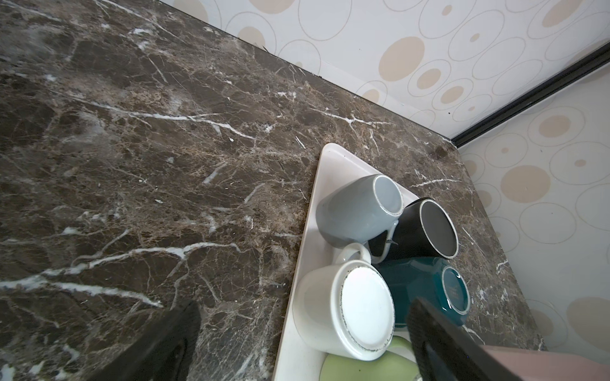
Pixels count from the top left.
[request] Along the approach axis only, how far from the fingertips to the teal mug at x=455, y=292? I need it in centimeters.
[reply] 9.9
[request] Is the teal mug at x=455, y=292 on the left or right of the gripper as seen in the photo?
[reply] right
